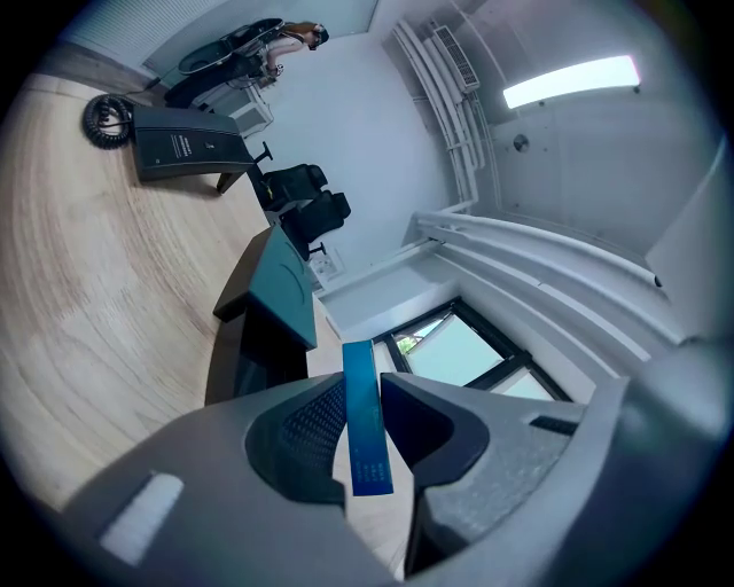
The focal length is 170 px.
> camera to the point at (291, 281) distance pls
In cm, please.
30.9 cm
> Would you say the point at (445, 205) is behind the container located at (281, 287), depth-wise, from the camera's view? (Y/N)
Y
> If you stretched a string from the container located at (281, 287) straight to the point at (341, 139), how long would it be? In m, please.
2.476 m
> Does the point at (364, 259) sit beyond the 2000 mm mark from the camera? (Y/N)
Y
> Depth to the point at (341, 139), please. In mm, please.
1788 mm
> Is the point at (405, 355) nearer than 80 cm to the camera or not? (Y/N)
N
